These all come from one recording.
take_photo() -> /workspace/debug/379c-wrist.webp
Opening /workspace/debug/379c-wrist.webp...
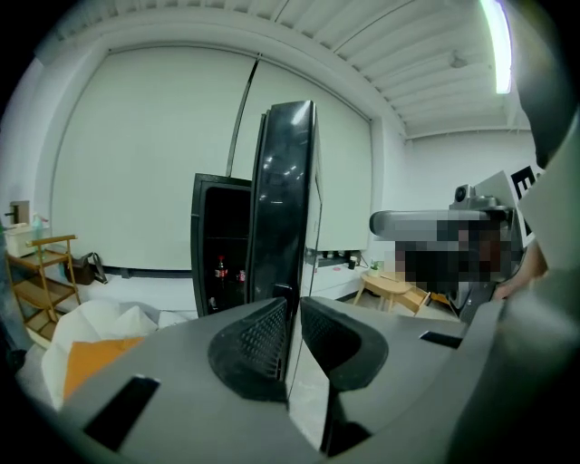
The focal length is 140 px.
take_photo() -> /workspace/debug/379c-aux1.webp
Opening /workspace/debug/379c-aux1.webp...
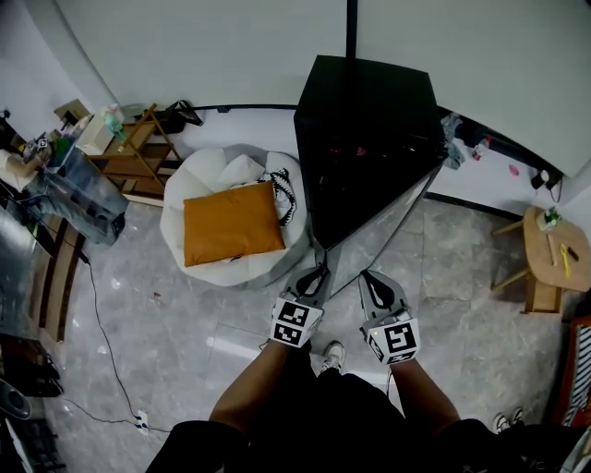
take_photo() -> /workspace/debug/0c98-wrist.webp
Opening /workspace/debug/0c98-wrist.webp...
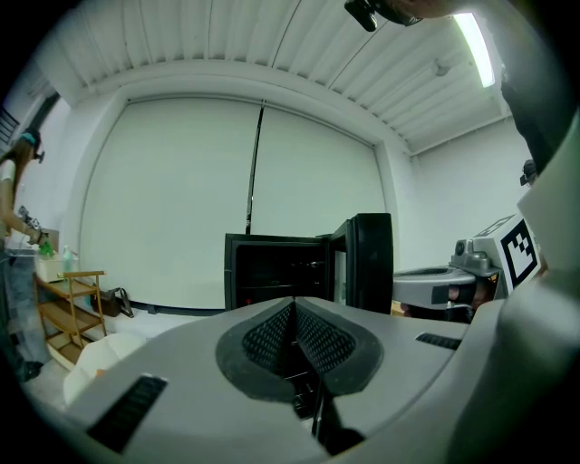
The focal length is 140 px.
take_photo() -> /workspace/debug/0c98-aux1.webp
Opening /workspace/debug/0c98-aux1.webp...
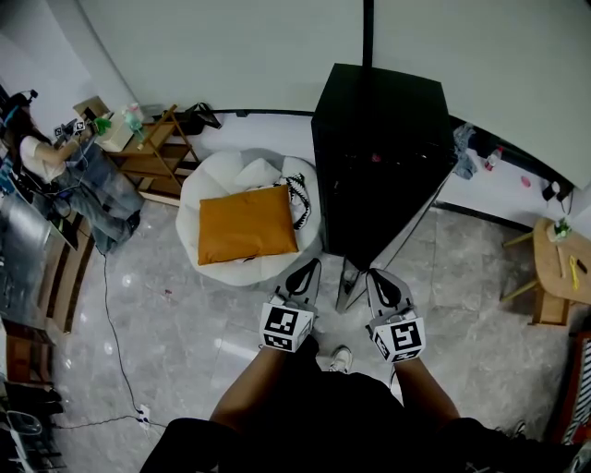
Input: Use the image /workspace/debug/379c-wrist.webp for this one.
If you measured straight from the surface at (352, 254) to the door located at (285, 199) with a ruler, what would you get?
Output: roughly 74 inches
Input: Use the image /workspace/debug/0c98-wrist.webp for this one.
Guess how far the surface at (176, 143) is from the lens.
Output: roughly 34 inches
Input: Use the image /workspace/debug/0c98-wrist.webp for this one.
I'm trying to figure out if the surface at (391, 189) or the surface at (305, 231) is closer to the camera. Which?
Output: the surface at (305, 231)
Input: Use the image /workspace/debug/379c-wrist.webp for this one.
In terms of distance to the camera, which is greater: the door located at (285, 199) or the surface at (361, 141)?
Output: the surface at (361, 141)
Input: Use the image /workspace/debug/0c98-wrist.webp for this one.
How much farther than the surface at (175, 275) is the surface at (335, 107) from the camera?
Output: roughly 21 inches
